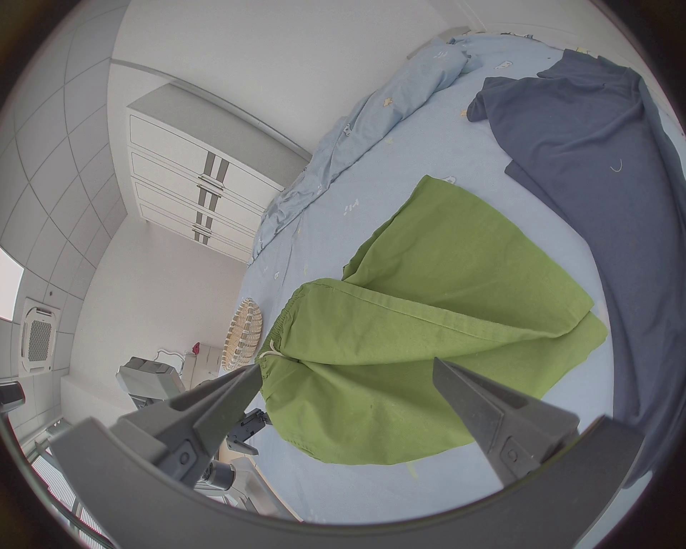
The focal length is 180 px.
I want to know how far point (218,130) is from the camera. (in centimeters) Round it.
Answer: That's 101cm.
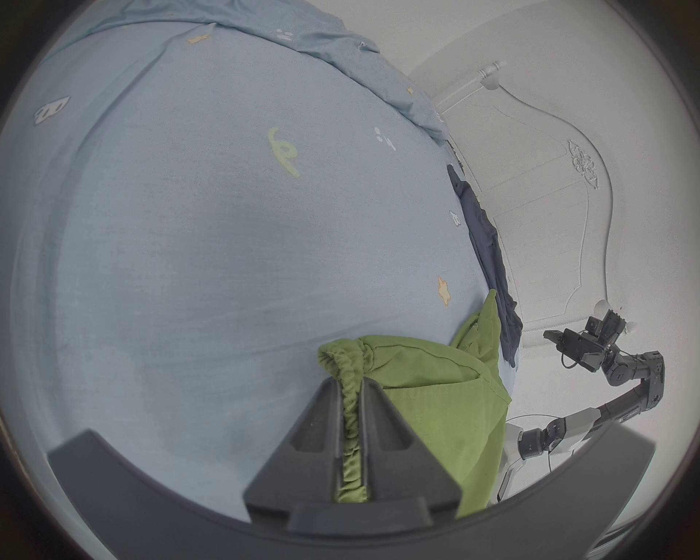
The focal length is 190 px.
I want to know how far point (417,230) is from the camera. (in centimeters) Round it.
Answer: That's 22cm.
